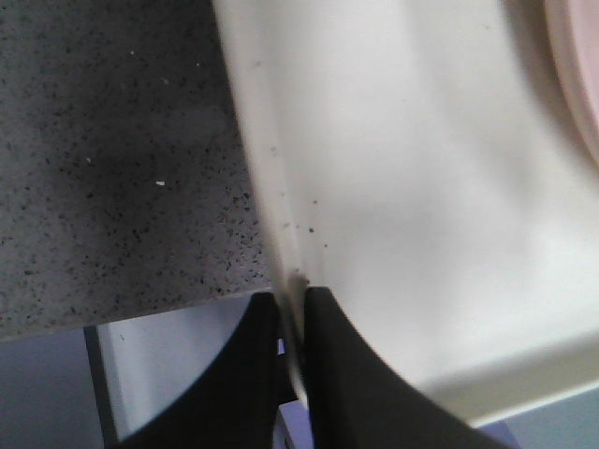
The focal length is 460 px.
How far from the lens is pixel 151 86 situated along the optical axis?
0.221 m

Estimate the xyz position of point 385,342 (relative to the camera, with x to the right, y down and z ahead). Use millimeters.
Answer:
(28, 39, 133)

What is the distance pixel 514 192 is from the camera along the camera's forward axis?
0.448ft

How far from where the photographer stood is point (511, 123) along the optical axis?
0.135 meters

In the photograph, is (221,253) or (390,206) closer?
(390,206)

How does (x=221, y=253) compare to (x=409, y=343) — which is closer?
(x=409, y=343)

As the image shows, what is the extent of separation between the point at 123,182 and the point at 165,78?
0.054m

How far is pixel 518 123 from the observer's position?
5.34 inches

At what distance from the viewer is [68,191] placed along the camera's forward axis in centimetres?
21.8

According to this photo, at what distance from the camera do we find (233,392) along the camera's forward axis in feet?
0.238

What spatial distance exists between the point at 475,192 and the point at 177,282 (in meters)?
0.150

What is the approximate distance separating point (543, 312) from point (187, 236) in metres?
0.154

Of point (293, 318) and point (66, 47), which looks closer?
point (293, 318)

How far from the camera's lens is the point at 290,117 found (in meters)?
0.125

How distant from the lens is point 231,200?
0.227 metres

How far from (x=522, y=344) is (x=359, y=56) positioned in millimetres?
93

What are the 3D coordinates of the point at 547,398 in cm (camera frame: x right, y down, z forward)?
(8.2, 6.1, 14.7)

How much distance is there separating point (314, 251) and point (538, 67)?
0.084m

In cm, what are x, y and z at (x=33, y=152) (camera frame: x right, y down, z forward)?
(-11.7, -2.4, 21.6)

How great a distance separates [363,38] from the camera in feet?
0.395

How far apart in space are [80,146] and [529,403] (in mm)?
208
